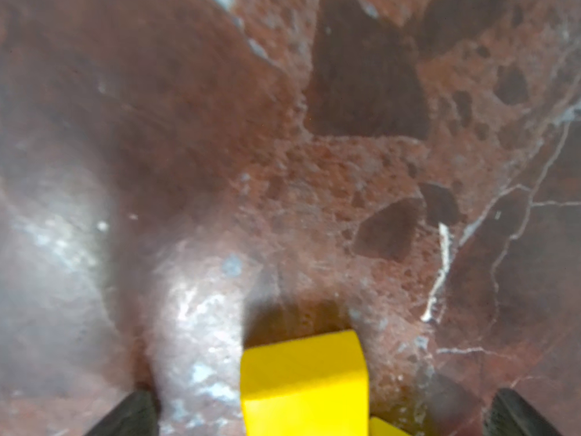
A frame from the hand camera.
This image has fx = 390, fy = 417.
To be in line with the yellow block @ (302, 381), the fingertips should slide 0.4 cm to the left.
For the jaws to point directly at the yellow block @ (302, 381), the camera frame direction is up.
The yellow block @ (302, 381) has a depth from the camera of 8.6 cm.
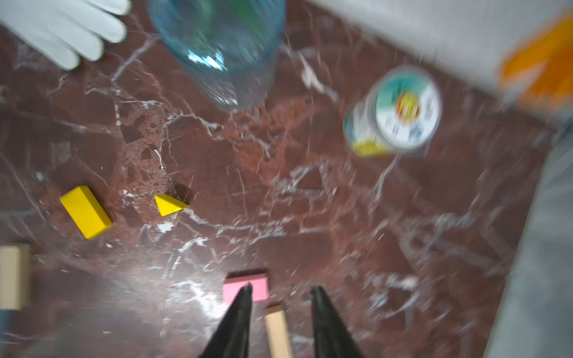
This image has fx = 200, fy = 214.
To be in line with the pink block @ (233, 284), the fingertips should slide 7.1 cm to the left.
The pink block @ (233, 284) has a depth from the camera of 28.9 cm.
